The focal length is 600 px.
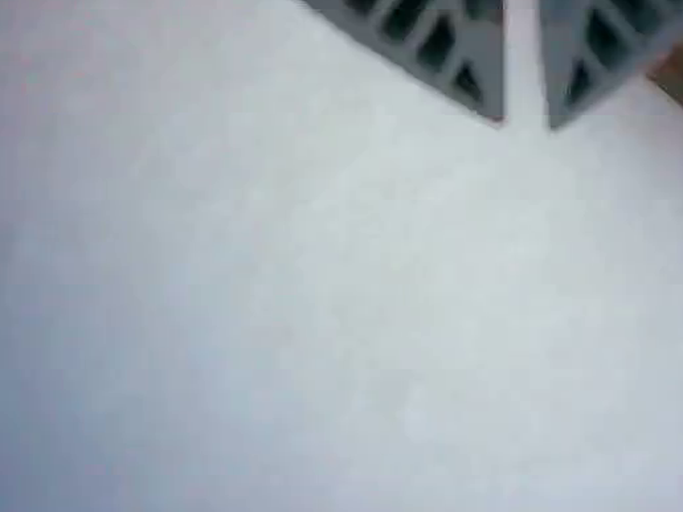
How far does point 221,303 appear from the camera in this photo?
17.3 centimetres

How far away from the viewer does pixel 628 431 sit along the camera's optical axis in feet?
0.560

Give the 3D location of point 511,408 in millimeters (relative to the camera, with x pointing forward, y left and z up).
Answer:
(170, -47, -42)

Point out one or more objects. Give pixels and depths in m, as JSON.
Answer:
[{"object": "white paper", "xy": [314, 323], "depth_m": 0.173}]

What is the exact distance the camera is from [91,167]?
183 mm

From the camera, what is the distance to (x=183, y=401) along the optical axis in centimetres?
16.4

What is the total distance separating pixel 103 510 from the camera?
15.5 cm

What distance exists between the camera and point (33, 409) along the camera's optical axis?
160mm

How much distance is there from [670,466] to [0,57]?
23.6 centimetres

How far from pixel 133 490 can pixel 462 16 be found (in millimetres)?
142

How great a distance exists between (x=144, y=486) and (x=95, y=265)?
0.205 ft

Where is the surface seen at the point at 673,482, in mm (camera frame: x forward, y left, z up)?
(168, -89, -61)

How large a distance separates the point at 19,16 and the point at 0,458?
0.141 meters

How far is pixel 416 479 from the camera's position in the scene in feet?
0.534

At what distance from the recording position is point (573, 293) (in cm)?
18.2
